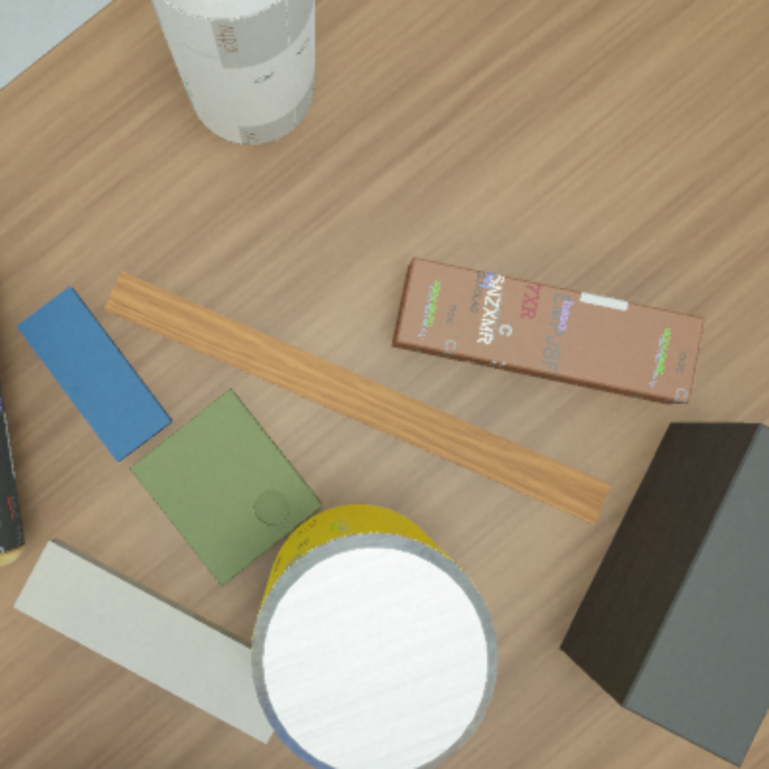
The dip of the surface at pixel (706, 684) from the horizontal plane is 0 deg.
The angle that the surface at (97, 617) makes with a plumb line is 90 deg.
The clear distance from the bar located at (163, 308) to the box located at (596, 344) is 1.6 cm.
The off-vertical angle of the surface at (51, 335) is 90 deg.
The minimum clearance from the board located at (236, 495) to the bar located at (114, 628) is 1.6 cm.
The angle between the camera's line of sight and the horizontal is 85 deg.
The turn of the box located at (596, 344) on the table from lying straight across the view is 12 deg.
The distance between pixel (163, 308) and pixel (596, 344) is 17.4 cm.
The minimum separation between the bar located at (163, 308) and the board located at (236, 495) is 0.9 cm.
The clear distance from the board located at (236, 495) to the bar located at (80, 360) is 0.4 cm.
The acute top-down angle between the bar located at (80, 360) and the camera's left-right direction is 53 deg.
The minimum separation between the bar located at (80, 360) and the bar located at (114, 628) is 4.0 cm.
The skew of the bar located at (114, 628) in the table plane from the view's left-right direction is 28 deg.
